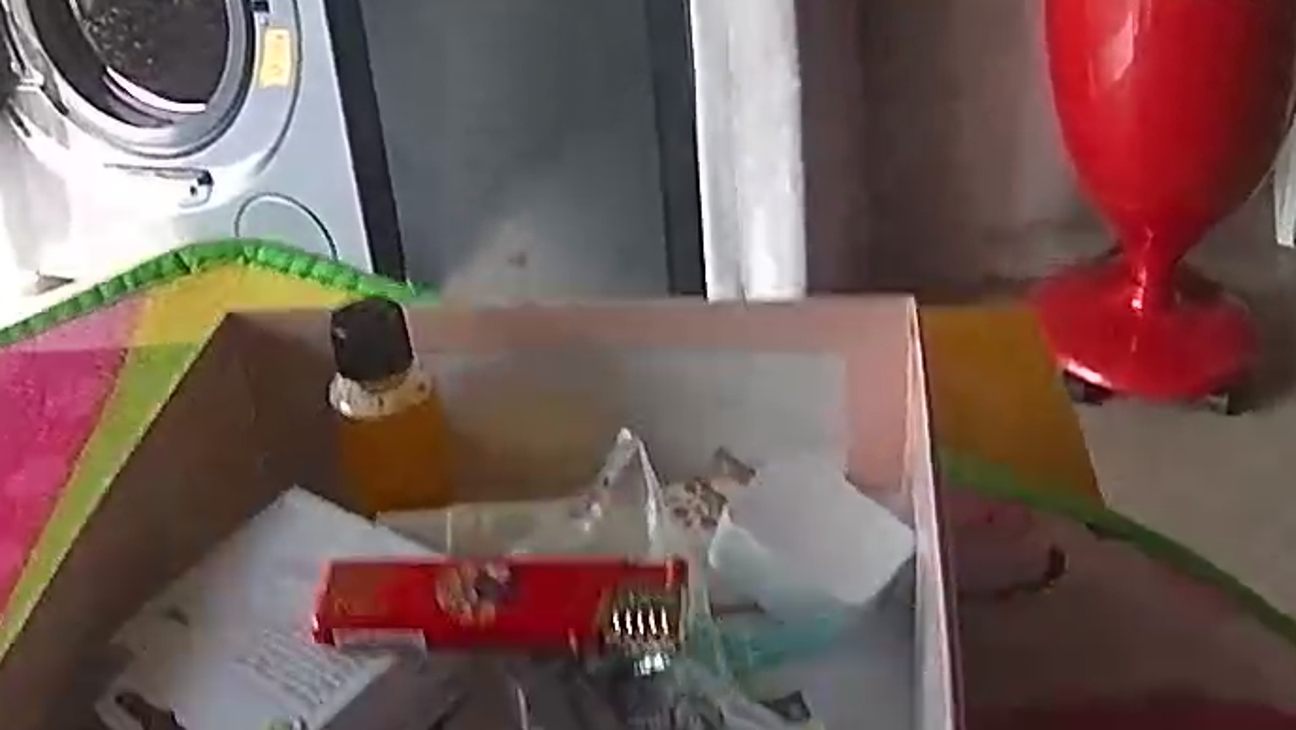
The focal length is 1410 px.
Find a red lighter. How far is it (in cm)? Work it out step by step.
Position in the image: (497, 604)
Edge pixels: (315, 605), (691, 605)
Span in pixels = 691 − 315 = 376 px
True span ≈ 8.2 cm
Depth = focal length × true span ÷ span in pixels = 1410 × 8.2 ÷ 376 = 30.7 cm
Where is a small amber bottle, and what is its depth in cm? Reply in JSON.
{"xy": [388, 422], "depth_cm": 36.1}
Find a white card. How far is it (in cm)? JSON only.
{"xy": [262, 657], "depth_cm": 30.2}
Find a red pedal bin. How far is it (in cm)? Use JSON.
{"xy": [1174, 17], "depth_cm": 104.0}
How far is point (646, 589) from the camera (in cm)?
29.7
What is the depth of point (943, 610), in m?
0.26
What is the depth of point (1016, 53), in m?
1.35
